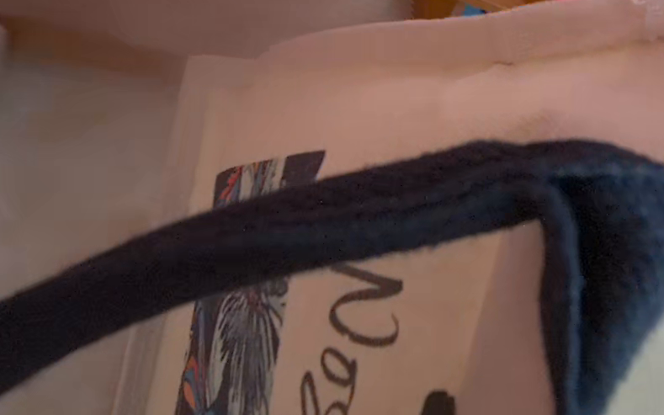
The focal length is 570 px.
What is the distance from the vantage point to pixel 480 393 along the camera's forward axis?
88mm

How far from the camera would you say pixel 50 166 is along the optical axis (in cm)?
39.4

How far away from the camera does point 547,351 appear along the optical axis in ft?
0.268

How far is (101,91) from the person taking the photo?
41.5cm
